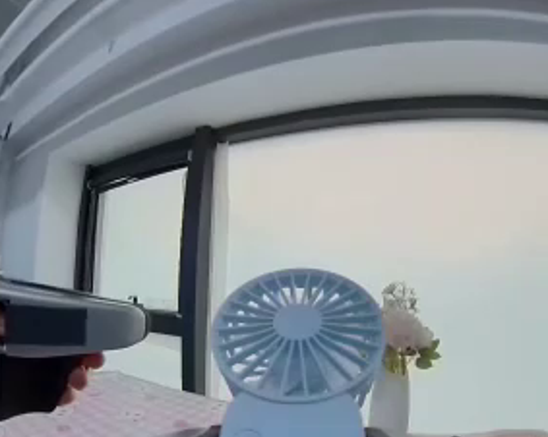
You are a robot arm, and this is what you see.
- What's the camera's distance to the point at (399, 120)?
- About 1.11 m
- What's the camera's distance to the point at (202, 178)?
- About 1.34 m
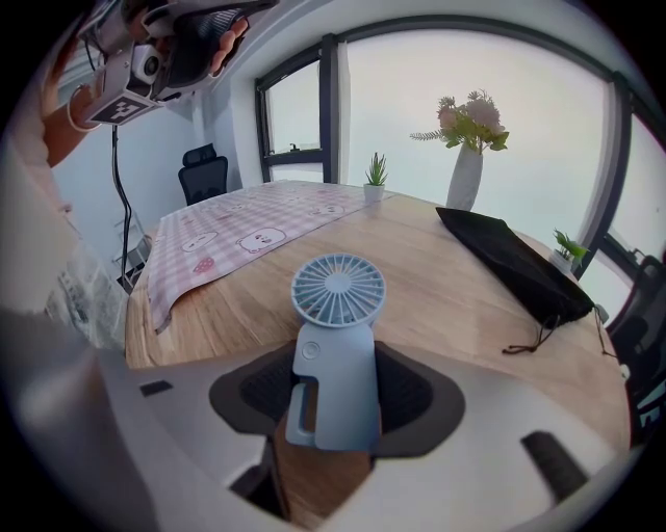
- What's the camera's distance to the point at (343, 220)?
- About 0.32 m
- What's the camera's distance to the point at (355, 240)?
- About 0.25 m
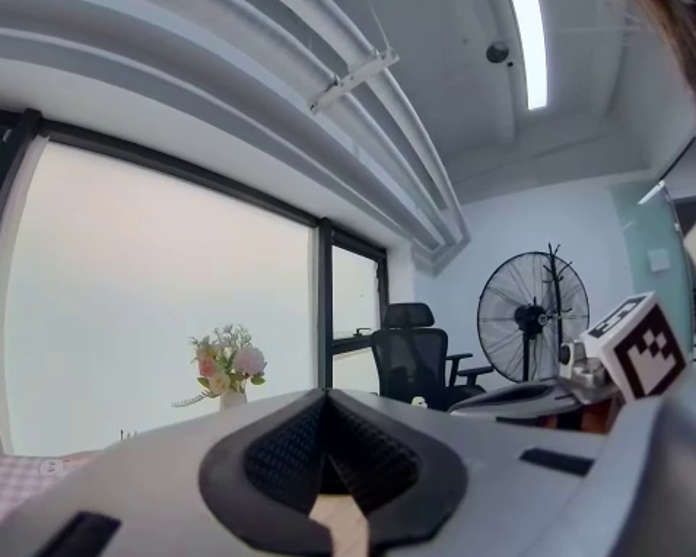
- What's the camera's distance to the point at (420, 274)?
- About 2.45 m
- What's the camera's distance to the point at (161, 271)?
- About 0.74 m
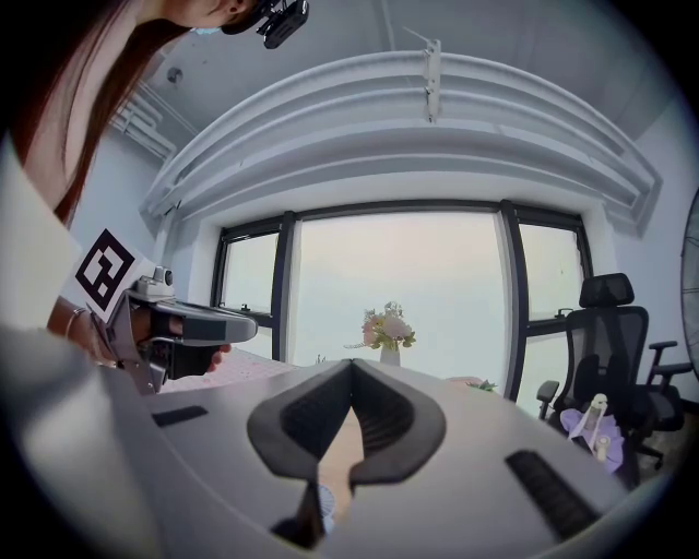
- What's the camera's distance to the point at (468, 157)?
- About 0.74 m
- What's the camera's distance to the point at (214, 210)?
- About 1.26 m
